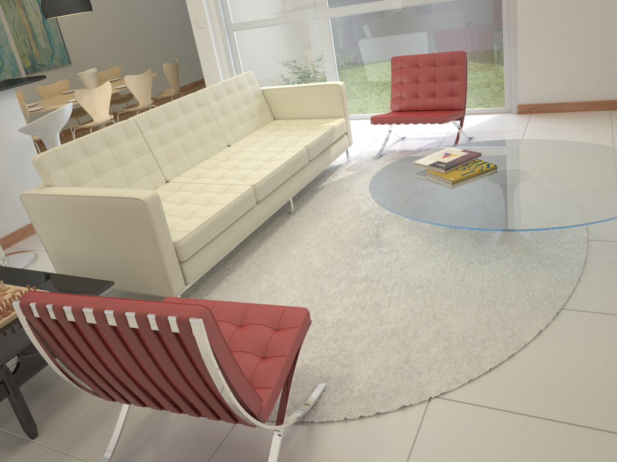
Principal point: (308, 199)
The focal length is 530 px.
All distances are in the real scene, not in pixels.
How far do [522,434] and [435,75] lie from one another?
3.53 metres

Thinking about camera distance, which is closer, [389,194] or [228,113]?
[389,194]

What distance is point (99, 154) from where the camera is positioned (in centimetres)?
335

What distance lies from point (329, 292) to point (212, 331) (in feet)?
4.95

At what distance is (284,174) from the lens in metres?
3.75

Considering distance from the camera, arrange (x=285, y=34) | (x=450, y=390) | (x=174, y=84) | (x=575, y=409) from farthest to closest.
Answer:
(x=174, y=84)
(x=285, y=34)
(x=450, y=390)
(x=575, y=409)

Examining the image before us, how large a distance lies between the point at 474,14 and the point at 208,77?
3.32m

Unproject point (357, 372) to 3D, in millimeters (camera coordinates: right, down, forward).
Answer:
(210, 742, 2283)

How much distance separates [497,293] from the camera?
2631 millimetres

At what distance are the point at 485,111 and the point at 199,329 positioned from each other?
491 cm

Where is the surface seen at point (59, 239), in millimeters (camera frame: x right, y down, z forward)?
(-1427, 227, 3055)

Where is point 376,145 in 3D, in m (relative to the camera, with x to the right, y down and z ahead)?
(0.67, -0.53, 5.24)

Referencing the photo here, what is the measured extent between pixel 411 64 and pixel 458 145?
1.56 meters

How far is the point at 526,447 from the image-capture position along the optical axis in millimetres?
1813

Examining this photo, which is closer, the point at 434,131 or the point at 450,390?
the point at 450,390

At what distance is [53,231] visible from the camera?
305 cm

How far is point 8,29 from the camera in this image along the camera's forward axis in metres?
7.51

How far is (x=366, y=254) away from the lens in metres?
3.22

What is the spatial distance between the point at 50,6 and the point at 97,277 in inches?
193

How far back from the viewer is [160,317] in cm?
144

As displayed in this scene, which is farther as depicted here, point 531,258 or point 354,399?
point 531,258

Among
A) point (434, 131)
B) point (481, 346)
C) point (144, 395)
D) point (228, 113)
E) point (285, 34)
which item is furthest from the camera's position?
point (285, 34)

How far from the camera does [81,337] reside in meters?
1.65
